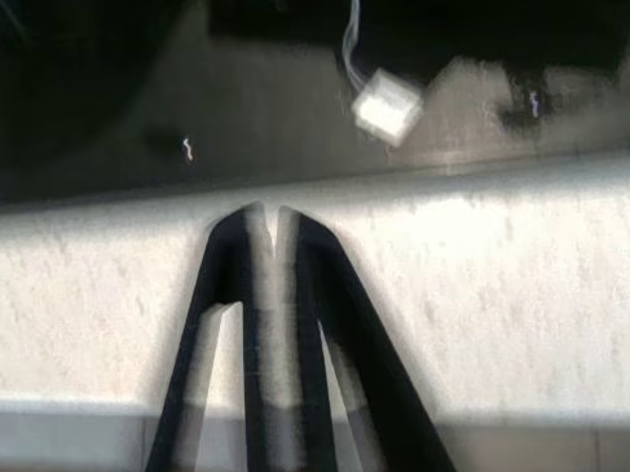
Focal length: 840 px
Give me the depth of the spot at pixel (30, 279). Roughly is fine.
Approximately 36 centimeters.
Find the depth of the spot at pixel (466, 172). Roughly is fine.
Approximately 34 centimeters.
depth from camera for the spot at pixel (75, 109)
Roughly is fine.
37 centimeters.
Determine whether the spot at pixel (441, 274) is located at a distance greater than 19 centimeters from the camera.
Yes
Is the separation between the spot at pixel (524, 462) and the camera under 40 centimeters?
No
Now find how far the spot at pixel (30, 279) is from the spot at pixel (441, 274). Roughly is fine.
approx 17 centimeters
